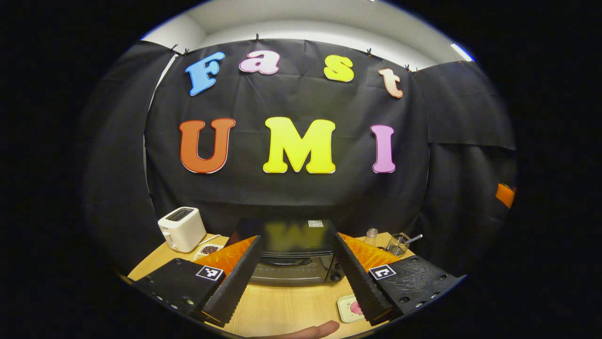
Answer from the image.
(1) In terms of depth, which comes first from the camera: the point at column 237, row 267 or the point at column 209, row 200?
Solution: The point at column 237, row 267.
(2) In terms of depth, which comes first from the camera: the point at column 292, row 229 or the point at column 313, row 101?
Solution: The point at column 292, row 229.
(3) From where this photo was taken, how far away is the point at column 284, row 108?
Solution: About 64.1 cm.
